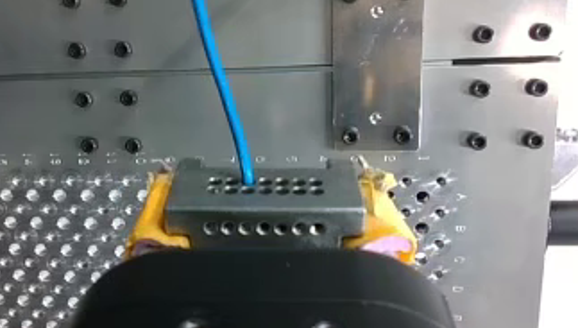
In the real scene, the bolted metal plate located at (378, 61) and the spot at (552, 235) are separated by 16.7 cm, point to point.
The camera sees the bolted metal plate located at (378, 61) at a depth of 33.6 cm.
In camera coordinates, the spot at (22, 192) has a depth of 36.9 cm.
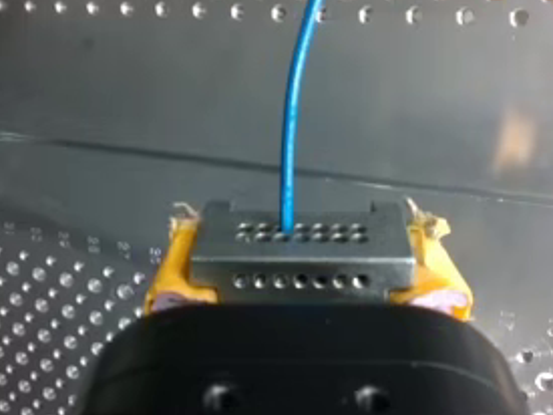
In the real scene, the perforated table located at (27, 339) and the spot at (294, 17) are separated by 28.1 cm, point to point.
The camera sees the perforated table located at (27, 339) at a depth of 41.5 cm.
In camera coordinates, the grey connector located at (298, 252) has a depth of 11.3 cm.
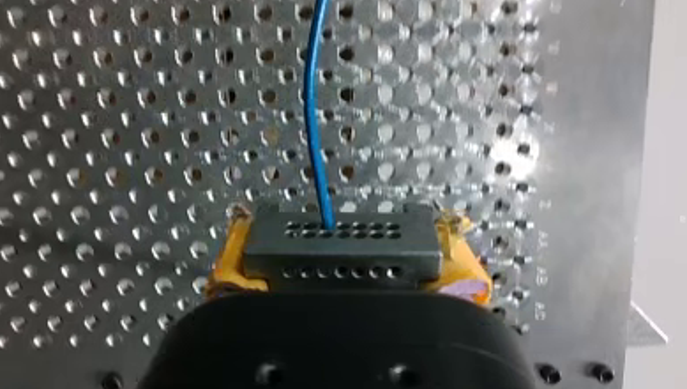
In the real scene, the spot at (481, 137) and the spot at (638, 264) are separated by 12.7 cm, point to point.
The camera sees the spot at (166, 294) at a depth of 30.2 cm.
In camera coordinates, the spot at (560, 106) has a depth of 28.4 cm.
